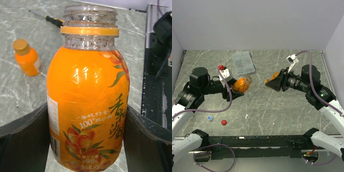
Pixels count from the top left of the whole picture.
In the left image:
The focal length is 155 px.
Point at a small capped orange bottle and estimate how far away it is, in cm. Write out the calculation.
Position in the image: (26, 57)
Edge pixels: (17, 39), (35, 75)
Size in pixels = sqrt((35 - 17)^2 + (75 - 39)^2) = 40 px
Actual size ≈ 12.1 cm
Distance = focal length * actual size / size in pixels = 155 * 12.1 / 40 = 46.9 cm
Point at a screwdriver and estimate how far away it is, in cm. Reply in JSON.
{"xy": [51, 19], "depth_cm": 60.9}
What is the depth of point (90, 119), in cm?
9.8
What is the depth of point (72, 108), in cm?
9.6
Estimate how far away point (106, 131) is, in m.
0.104
